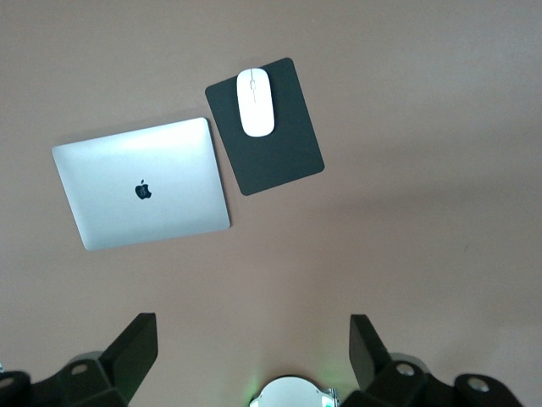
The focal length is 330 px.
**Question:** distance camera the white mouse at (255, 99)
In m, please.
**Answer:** 0.563 m

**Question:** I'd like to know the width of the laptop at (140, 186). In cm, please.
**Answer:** 21.2 cm

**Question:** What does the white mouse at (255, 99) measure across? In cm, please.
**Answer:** 5.5 cm

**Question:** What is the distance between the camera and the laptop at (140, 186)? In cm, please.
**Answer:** 62.3 cm

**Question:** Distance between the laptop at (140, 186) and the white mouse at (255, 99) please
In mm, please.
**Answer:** 272 mm

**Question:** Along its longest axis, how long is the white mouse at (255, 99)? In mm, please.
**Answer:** 113 mm

